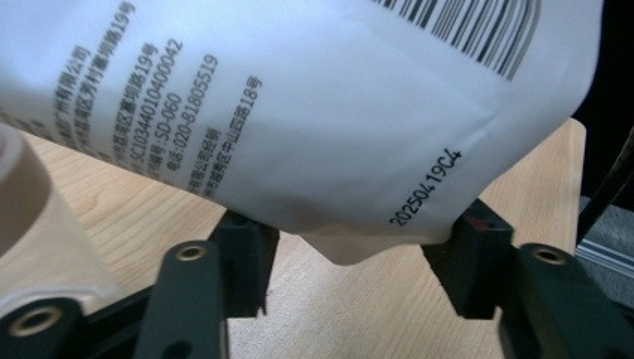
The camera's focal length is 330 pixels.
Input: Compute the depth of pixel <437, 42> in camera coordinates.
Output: 5.2 centimetres
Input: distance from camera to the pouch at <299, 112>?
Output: 6.1 centimetres
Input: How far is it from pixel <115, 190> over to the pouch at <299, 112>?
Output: 20.9 centimetres
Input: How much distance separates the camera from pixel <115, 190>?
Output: 22.0 centimetres
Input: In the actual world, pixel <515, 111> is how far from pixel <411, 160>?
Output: 2.2 centimetres
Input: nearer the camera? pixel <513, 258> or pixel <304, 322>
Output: Pixel <513, 258>
